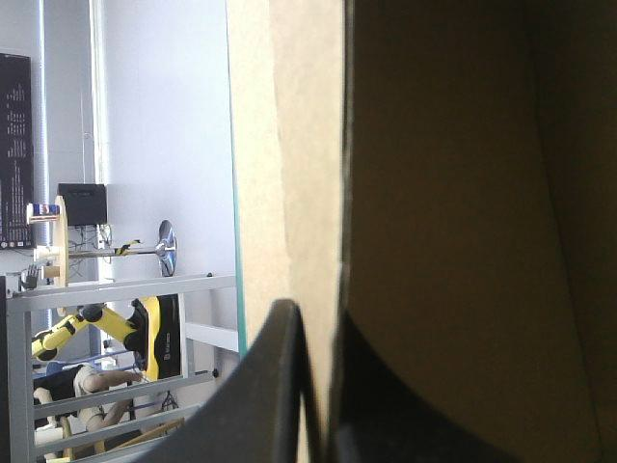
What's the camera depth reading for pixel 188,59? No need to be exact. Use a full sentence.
From the lens, pixel 188,59 is about 2.9m away.
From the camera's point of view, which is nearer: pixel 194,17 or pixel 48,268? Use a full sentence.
Out of pixel 194,17 and pixel 48,268, closest to the camera is pixel 194,17.
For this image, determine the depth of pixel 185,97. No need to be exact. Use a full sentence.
Measured from the camera, pixel 185,97 is 2.9m away.
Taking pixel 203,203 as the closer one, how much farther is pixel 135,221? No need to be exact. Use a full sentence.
Taking pixel 203,203 as the reference, pixel 135,221 is farther away by 1.0m.
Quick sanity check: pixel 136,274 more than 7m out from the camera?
no
